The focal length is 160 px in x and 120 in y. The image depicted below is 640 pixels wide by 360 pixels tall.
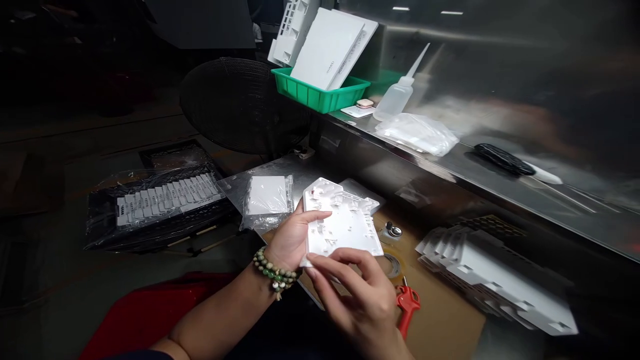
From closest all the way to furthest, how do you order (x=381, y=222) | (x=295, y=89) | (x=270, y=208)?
(x=295, y=89)
(x=270, y=208)
(x=381, y=222)

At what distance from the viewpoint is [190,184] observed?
0.946 metres

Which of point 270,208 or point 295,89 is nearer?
point 295,89

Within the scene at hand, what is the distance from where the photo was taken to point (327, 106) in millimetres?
417

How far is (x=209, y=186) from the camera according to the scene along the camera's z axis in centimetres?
95.7

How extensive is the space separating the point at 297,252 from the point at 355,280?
7.6cm

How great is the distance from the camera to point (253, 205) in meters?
0.562

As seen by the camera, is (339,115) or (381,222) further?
(381,222)

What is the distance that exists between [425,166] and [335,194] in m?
0.212

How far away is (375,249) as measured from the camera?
1.094ft

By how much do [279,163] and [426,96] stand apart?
0.664m

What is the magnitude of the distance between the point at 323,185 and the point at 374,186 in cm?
54.2

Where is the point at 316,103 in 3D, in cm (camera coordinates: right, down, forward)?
(-0.4, -27.2, 41.3)

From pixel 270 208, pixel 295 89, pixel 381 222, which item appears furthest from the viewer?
pixel 381 222

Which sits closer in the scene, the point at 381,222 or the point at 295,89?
the point at 295,89

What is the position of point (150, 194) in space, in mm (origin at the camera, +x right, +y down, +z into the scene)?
(-959, 102, 895)

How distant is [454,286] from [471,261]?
0.651 feet

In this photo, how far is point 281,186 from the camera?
0.653 meters

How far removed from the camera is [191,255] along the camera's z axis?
3.748 ft

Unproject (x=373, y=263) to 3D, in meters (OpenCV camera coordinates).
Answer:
(0.060, 0.117, 0.168)

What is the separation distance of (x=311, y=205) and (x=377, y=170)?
60.1 centimetres

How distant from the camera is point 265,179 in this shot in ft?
2.176

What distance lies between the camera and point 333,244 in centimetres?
24.6
